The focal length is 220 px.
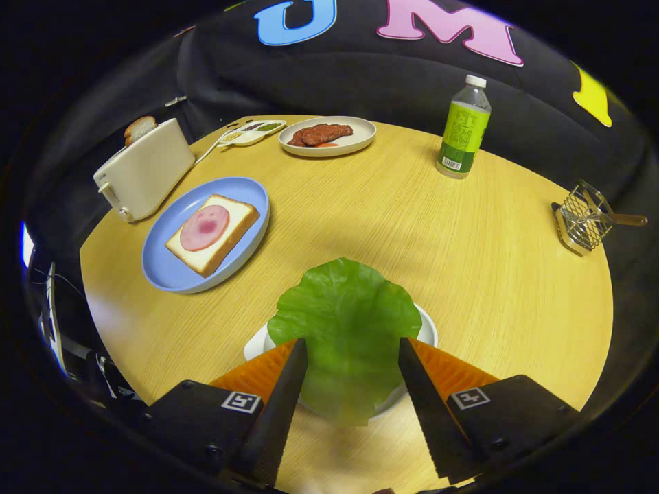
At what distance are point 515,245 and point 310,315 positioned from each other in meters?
0.272

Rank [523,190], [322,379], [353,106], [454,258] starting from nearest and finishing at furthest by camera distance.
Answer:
[322,379], [454,258], [523,190], [353,106]

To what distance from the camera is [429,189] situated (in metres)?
0.304

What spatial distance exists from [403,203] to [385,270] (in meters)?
0.123

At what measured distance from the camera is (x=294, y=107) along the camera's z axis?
24.66 inches

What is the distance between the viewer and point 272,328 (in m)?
0.163

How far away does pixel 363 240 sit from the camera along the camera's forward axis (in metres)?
0.253

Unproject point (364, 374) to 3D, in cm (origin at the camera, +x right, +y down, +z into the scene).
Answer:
(2.2, 10.2, 13.1)

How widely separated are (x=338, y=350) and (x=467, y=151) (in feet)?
1.157

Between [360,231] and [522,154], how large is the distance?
21.40 inches

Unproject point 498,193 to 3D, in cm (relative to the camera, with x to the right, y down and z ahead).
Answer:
(27.7, -10.9, 28.9)

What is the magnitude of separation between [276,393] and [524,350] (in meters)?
0.234

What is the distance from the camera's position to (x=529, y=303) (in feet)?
0.559

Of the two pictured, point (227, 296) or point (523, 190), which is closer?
point (227, 296)

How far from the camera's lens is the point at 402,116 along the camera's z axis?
492mm

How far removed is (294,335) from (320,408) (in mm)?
68

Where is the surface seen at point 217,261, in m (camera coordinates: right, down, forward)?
(-0.129, 0.018, 0.234)

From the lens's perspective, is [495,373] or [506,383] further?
[495,373]

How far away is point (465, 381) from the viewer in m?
0.073

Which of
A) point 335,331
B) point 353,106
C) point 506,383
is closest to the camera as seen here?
point 506,383

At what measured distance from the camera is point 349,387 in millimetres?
126

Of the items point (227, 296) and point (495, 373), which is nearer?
point (495, 373)

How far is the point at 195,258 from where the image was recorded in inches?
9.08
